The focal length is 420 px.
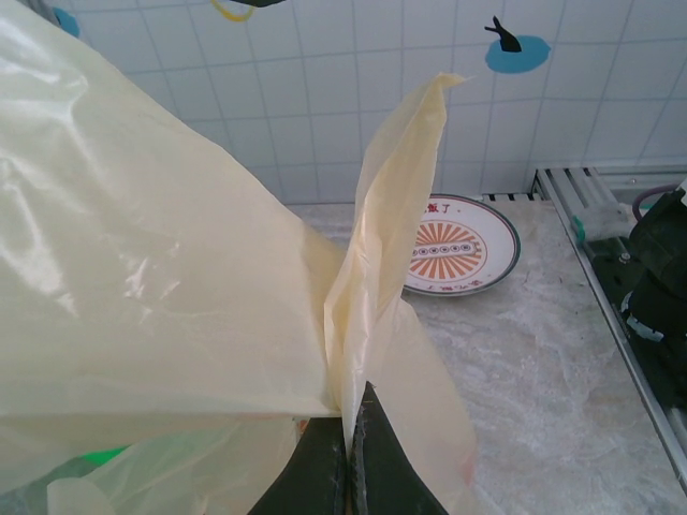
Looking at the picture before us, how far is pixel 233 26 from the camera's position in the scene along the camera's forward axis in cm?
57.7

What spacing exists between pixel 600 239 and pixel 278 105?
49.6cm

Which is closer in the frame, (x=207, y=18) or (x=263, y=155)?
(x=207, y=18)

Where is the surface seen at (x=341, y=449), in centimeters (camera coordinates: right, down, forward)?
(0.0, 3.0, 6.7)

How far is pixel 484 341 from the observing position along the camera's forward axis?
1.503ft

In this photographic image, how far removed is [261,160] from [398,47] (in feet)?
0.940

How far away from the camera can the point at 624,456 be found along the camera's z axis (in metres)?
0.362

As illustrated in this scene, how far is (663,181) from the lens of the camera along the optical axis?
634 mm

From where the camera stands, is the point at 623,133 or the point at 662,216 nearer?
the point at 662,216

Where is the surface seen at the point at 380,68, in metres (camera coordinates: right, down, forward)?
(0.055, -0.274, 0.599)

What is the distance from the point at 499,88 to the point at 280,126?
335 mm

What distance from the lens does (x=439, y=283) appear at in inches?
20.26

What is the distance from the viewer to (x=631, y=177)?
2.124 feet

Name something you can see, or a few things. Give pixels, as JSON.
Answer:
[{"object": "handle strip", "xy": [399, 182]}]

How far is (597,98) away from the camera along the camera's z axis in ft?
1.978

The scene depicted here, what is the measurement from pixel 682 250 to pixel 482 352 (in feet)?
0.655

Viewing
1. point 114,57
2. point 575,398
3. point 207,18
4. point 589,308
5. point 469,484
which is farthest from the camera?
point 114,57

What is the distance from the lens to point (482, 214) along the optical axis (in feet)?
1.934
